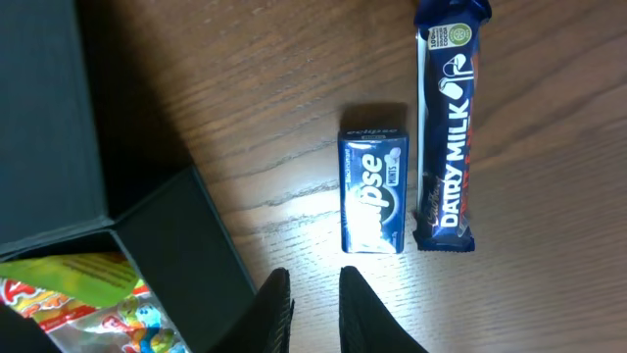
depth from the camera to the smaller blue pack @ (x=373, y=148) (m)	0.174
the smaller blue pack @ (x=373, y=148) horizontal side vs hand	right
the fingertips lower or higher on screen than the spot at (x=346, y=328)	higher
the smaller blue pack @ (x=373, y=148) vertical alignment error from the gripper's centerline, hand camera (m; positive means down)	-0.012
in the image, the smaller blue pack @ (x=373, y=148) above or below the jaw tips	above
